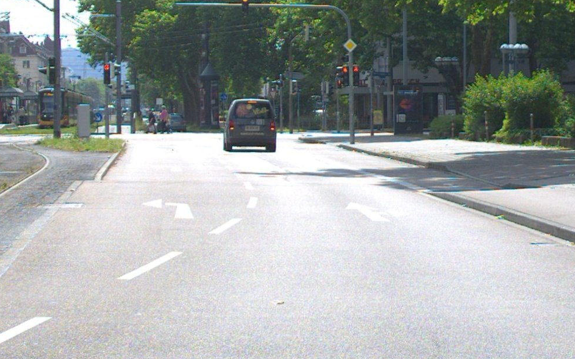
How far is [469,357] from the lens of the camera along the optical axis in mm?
12236

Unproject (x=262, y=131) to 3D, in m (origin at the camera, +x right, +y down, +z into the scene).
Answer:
(-0.88, -1.64, 69.84)

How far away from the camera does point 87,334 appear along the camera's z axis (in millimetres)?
13329

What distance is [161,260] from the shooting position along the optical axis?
1917 centimetres

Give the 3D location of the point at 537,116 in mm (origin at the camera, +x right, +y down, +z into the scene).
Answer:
(8642, -2160, 69030)

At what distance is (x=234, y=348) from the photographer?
12.5 m

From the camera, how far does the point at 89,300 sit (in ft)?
50.0

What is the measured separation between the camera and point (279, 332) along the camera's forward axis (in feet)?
44.0

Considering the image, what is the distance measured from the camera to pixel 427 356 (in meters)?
12.2

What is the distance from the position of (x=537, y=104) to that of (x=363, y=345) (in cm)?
5693

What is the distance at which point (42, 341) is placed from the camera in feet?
42.3

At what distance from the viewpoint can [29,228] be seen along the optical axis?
23.3 m

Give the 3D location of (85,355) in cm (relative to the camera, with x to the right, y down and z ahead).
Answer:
(-123, 106, 1223)

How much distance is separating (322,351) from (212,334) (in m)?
1.19
